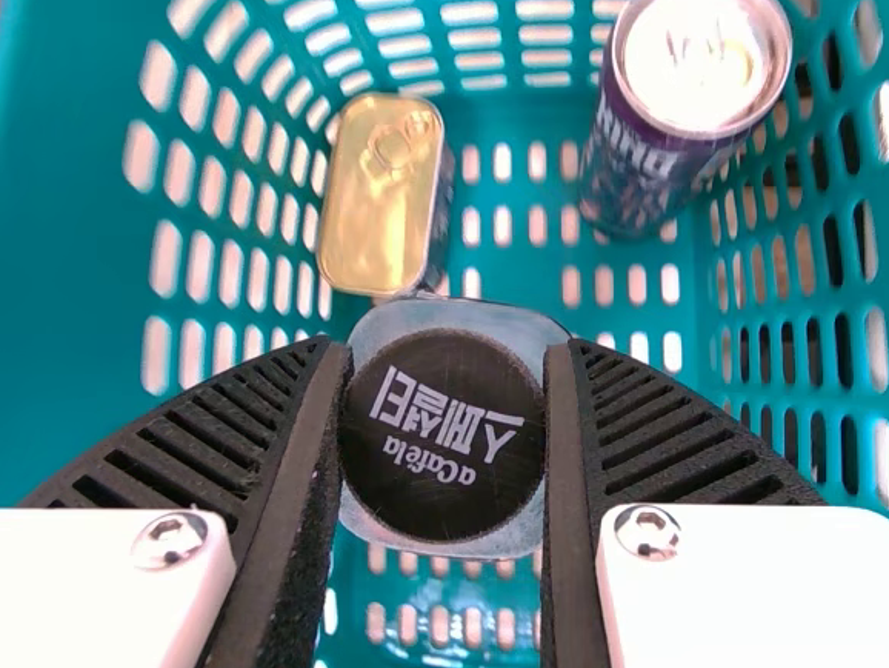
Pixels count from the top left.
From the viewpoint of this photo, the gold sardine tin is 30 cm away.
